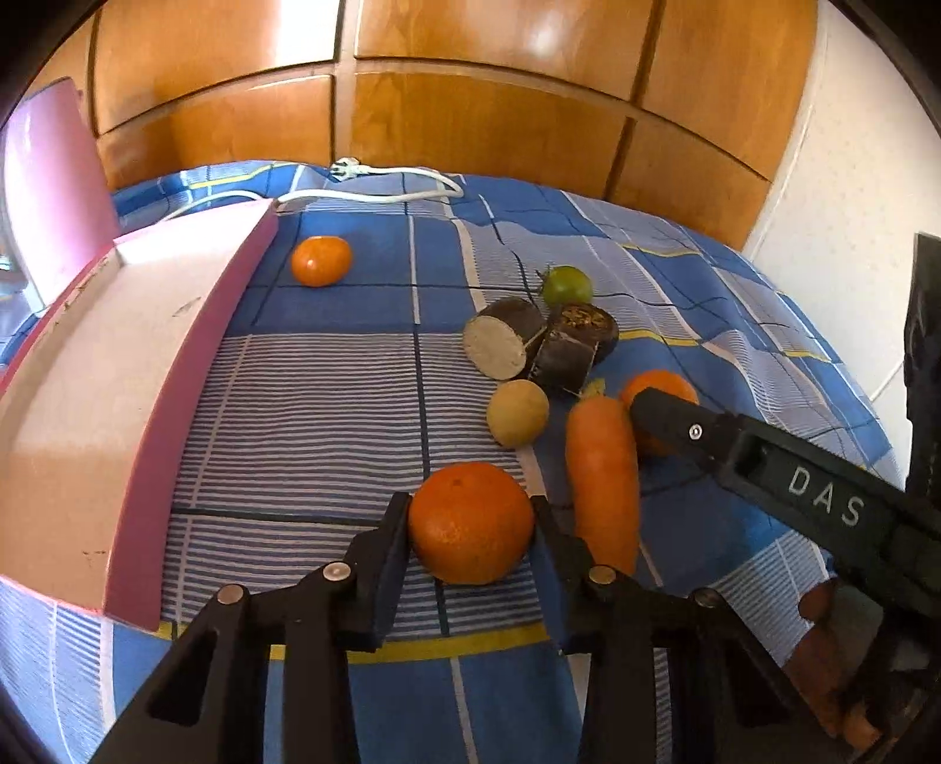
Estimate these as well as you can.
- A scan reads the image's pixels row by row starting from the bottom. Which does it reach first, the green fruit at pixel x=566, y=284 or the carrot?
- the carrot
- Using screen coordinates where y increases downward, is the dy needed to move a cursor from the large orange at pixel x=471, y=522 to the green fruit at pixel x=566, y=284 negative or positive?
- negative
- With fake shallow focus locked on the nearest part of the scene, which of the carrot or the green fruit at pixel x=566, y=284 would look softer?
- the green fruit
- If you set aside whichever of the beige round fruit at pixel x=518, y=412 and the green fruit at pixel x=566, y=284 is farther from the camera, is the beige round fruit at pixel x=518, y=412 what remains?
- yes
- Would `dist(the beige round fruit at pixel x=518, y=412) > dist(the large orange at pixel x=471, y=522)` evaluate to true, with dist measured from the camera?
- yes
